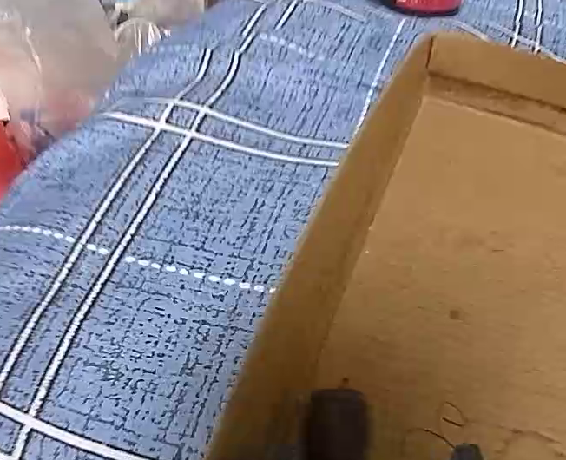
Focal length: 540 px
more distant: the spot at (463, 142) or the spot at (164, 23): the spot at (164, 23)
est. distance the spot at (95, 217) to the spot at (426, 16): 246 mm
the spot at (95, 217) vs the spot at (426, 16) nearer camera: the spot at (95, 217)
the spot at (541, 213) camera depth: 203 mm
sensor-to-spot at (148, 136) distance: 237 mm
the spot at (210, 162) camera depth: 230 mm
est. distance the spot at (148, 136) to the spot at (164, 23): 672 mm
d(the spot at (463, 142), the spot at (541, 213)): 53 mm
